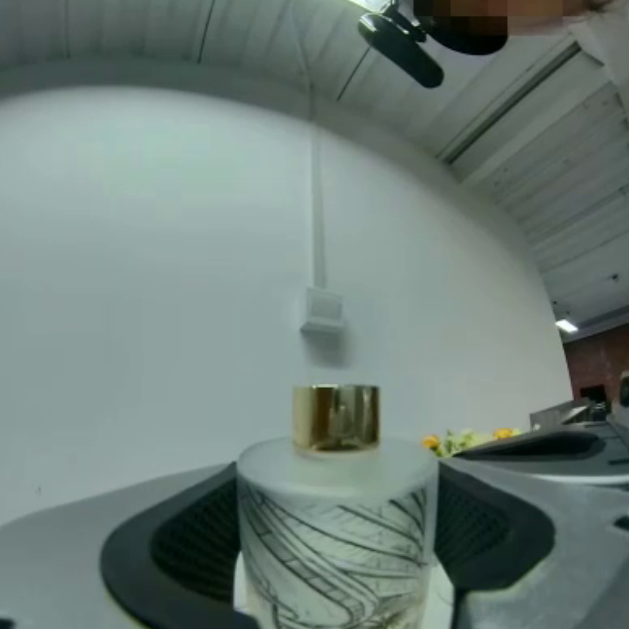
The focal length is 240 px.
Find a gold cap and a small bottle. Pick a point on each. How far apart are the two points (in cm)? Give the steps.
Gold cap: pixel (334, 419), depth ≈ 7.2 cm
Small bottle: pixel (339, 568), depth ≈ 5.7 cm
Gap across the image ≈ 4.2 cm
Depth gap = 7.2 - 5.7 = 1.5 cm
Total distance = √(gap across the image² + depth gap²) = √(4.2² + 1.5²) = 4.5 cm
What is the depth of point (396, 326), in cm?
62.3
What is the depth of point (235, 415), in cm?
38.7
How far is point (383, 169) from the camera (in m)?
0.85
